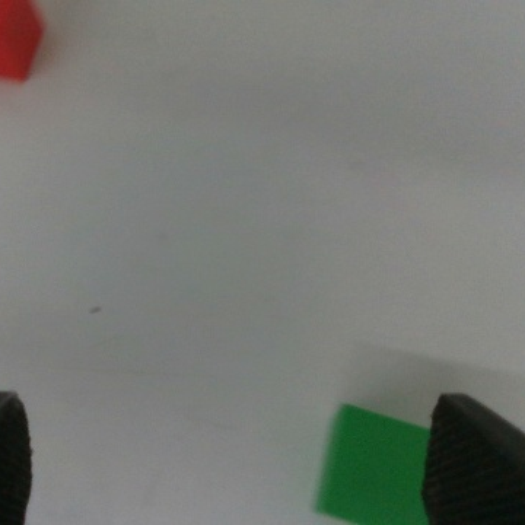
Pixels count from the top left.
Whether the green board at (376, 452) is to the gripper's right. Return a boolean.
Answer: true
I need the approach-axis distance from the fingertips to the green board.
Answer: 15.3cm in the pointing direction.
